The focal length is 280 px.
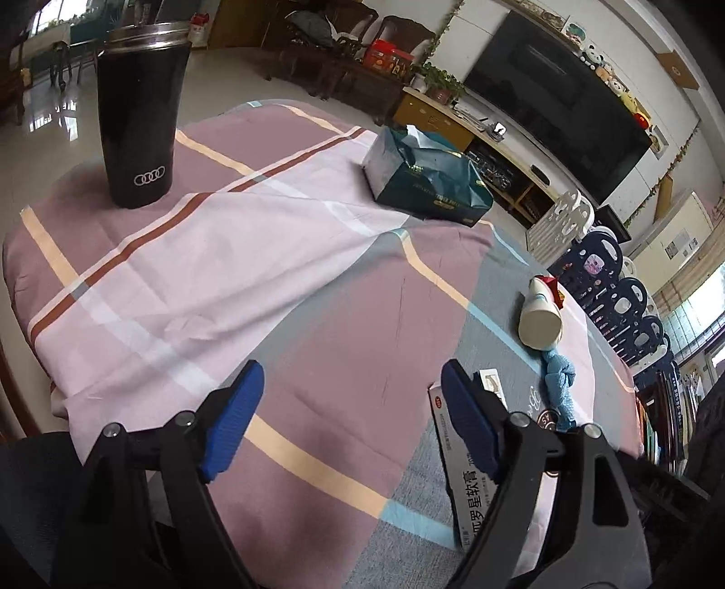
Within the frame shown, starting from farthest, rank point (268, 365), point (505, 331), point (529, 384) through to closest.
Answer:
point (505, 331) > point (529, 384) > point (268, 365)

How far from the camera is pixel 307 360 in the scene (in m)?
0.172

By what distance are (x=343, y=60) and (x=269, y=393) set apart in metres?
2.483

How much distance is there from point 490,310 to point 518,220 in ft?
7.304

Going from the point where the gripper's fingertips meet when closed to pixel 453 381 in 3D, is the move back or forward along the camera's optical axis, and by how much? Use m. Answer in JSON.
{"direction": "back", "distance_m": 0.033}

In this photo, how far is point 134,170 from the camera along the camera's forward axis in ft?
0.505

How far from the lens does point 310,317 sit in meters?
0.191

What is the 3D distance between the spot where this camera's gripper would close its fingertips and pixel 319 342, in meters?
0.056

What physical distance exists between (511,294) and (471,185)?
0.497 feet

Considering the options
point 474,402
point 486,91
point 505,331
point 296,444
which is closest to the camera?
point 474,402

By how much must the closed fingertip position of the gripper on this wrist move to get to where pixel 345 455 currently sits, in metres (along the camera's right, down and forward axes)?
(-0.003, 0.063, 0.014)

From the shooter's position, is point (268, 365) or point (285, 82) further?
point (285, 82)

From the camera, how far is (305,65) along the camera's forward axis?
2.065 meters

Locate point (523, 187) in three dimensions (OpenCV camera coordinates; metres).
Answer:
(1.399, -0.841, 1.829)

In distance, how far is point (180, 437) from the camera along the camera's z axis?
6.0cm

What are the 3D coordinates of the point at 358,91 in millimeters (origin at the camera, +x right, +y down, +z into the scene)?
(74, -1926, 2190)

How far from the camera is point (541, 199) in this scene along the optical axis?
1.811 m

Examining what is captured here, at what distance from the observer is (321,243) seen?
9.17 inches

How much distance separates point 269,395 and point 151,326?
8.1 cm

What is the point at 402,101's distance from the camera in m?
1.786

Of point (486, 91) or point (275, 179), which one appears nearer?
point (275, 179)

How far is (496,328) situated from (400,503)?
20.6 centimetres

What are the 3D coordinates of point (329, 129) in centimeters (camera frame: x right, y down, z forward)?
(-3.3, -25.9, 39.1)

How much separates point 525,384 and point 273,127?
1.496ft

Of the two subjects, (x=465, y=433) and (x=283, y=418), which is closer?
(x=465, y=433)

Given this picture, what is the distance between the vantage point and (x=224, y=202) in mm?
212

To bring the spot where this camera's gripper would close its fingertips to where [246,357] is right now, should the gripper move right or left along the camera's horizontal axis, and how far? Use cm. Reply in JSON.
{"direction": "left", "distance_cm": 6.3}
